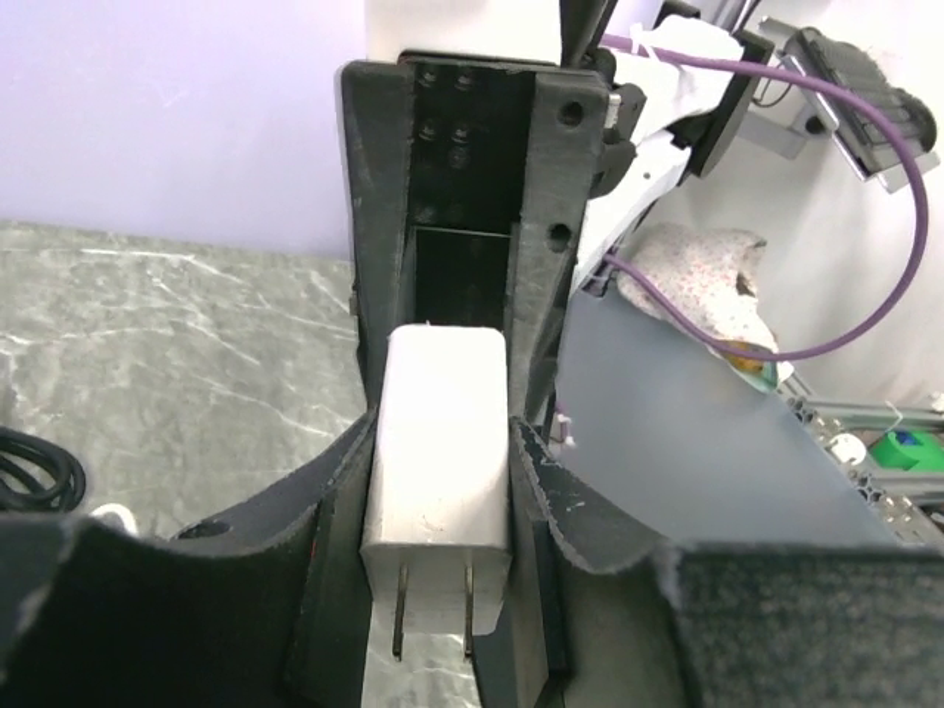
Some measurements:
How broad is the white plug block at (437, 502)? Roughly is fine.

3 cm.

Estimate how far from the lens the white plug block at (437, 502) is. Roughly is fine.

11 cm.

